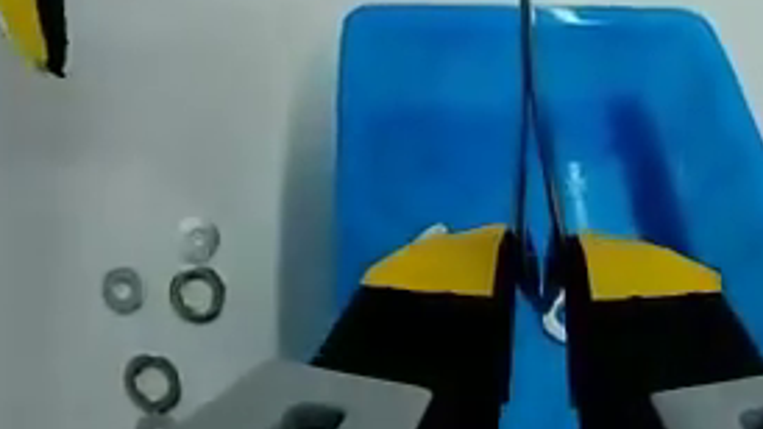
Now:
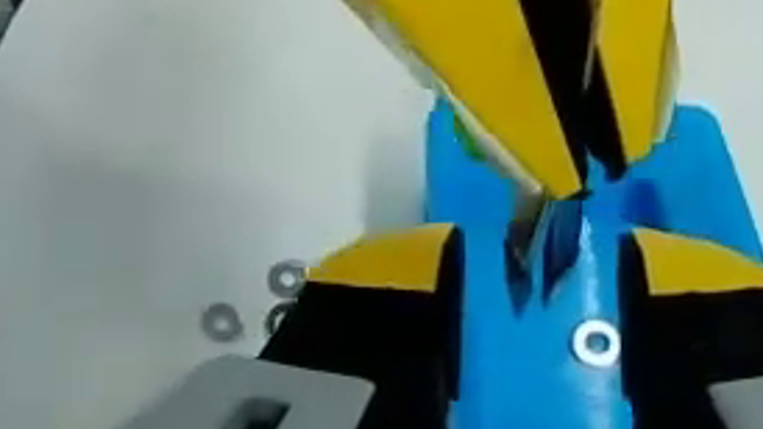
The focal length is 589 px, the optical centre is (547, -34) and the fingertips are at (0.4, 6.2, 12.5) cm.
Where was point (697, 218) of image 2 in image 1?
[701, 140]
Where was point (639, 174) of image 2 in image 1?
[618, 87]
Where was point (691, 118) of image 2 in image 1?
[682, 23]
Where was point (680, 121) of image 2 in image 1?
[668, 25]
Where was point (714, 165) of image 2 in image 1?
[714, 79]
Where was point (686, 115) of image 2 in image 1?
[675, 19]
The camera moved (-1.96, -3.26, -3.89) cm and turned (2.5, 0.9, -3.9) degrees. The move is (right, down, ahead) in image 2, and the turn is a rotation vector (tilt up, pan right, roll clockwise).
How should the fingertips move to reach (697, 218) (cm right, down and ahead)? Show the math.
In image 1: (701, 140)
Lens distortion: too large to triangulate
Estimated depth ≈ 23.0 cm
Right of the camera ≈ 6.4 cm
Down from the camera ≈ 10.8 cm
From the fingertips = (right, down, depth) − fingertips = (6.4, 10.8, 23.0) − (0.4, 6.2, 12.5) = (6.0, 4.6, 10.5) cm
If I closed now, would that point be between the fingertips? no
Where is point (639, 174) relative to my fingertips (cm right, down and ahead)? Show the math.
In image 1: (618, 87)
Lens distortion: too large to triangulate
Estimated depth ≈ 26.3 cm
Right of the camera ≈ 4.3 cm
Down from the camera ≈ 9.8 cm
From the fingertips = (right, down, depth) − fingertips = (4.3, 9.8, 26.3) − (0.4, 6.2, 12.5) = (3.9, 3.6, 13.8) cm
If I closed now, would that point be between the fingertips? no
